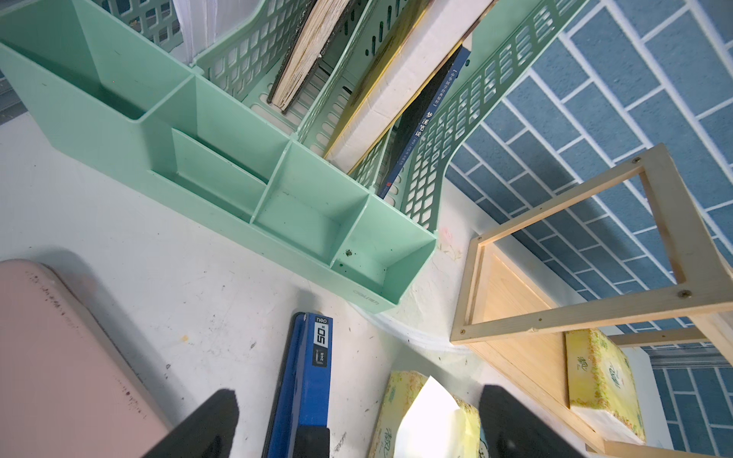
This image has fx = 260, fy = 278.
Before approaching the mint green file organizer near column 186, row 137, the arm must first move 13 centimeters to the left and 7 centimeters up.
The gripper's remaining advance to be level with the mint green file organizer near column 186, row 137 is 15 centimeters.
